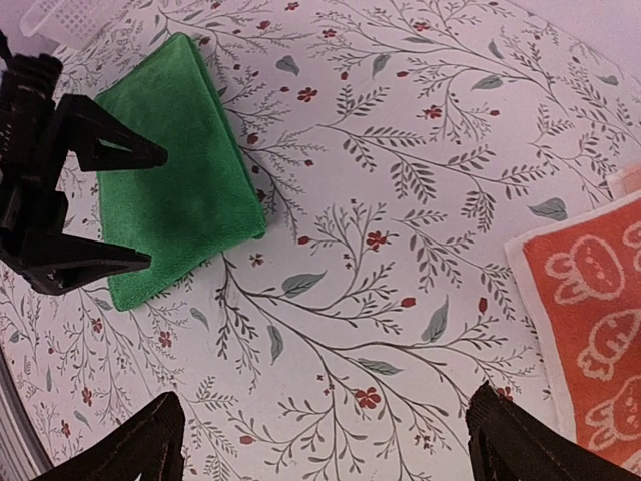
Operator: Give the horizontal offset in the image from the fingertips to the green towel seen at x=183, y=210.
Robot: left: 110 millimetres
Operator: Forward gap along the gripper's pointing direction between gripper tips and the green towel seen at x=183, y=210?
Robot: 179 millimetres
